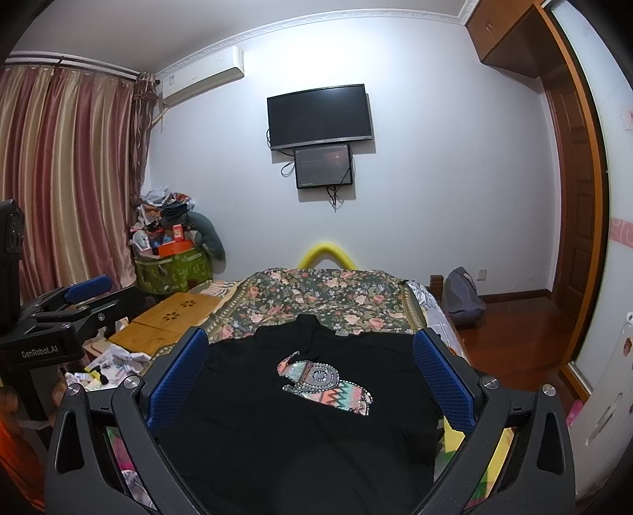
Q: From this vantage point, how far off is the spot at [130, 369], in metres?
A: roughly 0.630 m
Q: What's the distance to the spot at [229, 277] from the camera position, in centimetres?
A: roughly 207.3 cm
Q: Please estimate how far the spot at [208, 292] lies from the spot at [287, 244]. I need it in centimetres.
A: roughly 80.6 cm
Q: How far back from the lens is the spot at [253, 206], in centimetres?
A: roughly 185.6 cm
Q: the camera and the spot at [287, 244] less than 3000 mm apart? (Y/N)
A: Y
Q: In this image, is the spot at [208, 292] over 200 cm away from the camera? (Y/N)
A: N
